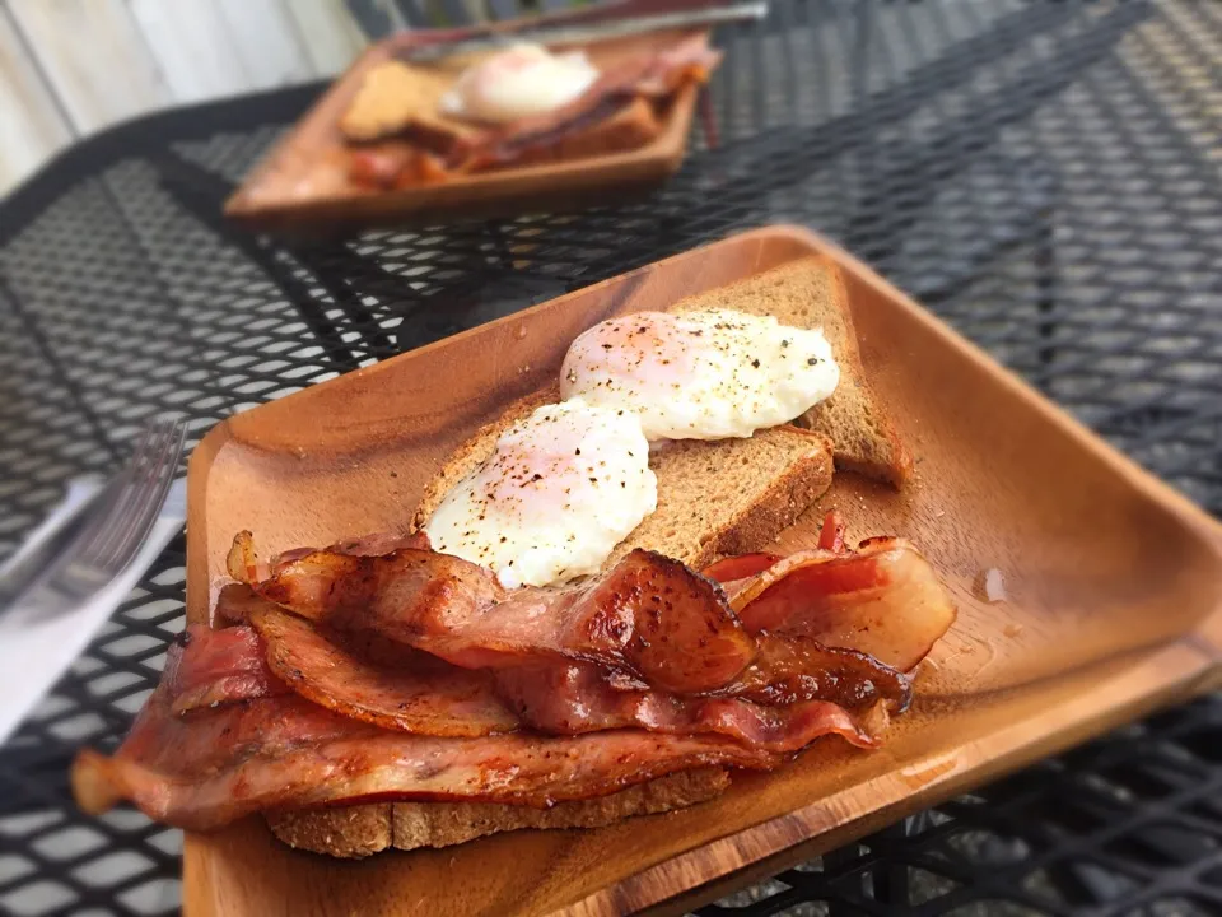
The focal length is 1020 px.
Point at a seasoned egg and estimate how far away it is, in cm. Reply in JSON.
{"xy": [700, 371], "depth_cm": 31.0}
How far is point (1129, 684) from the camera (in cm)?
20.8
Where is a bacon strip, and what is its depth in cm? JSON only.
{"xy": [539, 696], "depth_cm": 23.2}
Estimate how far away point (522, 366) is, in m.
0.34
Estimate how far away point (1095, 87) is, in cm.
44.7
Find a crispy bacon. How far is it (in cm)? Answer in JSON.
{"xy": [362, 762], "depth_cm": 22.7}
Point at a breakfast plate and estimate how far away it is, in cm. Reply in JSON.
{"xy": [340, 199], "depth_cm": 44.8}
